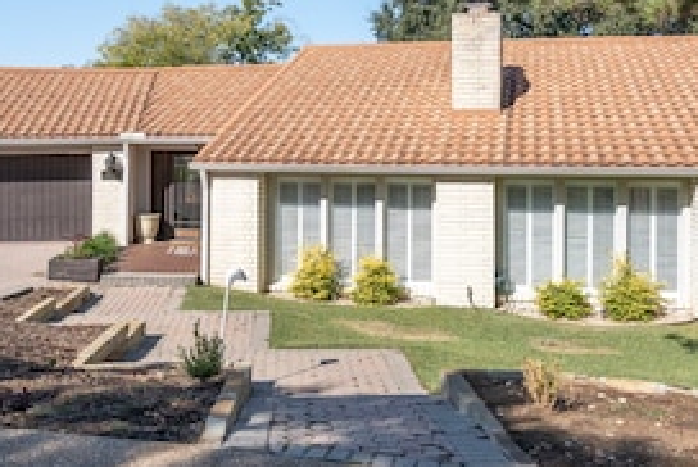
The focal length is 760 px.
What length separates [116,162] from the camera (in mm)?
19924

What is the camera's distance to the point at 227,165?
14.6 meters

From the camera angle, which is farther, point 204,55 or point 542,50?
point 204,55

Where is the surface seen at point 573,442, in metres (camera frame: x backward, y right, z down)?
(-6.55, 1.86, 1.69)

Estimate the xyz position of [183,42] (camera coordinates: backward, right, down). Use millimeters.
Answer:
(-36968, -8242, -9614)

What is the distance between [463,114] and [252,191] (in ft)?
15.4

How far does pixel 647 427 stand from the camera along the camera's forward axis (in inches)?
274

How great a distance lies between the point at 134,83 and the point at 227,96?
3.12 m

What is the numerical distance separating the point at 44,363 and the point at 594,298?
31.2 feet

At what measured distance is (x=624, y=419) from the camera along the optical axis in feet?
23.5

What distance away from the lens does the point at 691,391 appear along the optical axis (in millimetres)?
7988

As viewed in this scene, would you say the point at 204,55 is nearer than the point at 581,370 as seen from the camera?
No

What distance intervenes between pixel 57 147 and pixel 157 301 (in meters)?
8.02

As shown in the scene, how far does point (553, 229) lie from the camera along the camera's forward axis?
14.4m

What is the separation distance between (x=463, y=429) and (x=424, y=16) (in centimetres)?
2999

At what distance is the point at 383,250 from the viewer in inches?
591

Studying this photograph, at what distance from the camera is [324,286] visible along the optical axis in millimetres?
14675

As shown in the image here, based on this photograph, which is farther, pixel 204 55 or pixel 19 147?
pixel 204 55

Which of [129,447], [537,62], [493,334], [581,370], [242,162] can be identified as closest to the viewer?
[129,447]

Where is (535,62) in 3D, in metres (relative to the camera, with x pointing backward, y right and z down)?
(-17.99, 4.54, -4.19)

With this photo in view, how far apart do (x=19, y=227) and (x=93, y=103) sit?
12.8ft

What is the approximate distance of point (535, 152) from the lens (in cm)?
1398

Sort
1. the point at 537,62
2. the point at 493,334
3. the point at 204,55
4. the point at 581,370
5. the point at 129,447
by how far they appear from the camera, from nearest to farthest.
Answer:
the point at 129,447 < the point at 581,370 < the point at 493,334 < the point at 537,62 < the point at 204,55
